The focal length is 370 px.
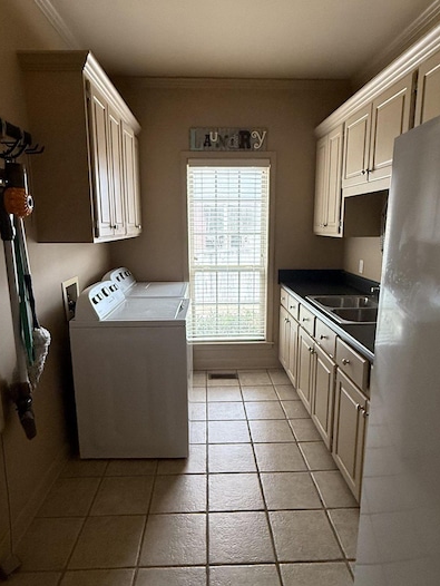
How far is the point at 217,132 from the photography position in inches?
134

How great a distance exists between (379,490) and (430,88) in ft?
5.92

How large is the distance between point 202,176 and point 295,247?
1.14 metres

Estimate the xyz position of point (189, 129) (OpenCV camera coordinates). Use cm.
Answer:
(-28, -150, 338)

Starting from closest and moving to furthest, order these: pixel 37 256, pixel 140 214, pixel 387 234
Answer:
pixel 387 234 < pixel 37 256 < pixel 140 214

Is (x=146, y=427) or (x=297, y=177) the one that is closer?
(x=146, y=427)

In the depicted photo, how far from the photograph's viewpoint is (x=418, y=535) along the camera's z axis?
878 mm

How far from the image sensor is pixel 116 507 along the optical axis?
1.97 metres

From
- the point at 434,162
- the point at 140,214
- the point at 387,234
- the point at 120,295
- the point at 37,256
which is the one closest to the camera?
the point at 434,162

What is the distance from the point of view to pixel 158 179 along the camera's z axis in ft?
11.4

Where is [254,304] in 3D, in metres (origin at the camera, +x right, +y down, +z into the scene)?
(0.36, 0.13, 3.80)

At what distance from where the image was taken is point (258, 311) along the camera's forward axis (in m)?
3.80

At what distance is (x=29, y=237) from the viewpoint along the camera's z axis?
6.29 ft

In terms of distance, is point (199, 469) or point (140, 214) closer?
point (199, 469)

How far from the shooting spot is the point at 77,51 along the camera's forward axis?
1.85 m

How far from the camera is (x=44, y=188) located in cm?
200

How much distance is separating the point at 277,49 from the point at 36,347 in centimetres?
262

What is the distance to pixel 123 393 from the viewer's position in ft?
7.53

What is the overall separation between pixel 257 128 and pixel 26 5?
2.01m

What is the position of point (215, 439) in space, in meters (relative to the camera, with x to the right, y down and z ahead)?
(-0.03, 1.04, 2.57)

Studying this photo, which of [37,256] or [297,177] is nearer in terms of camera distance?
[37,256]

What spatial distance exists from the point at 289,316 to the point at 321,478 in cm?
146

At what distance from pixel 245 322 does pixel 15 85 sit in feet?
8.92
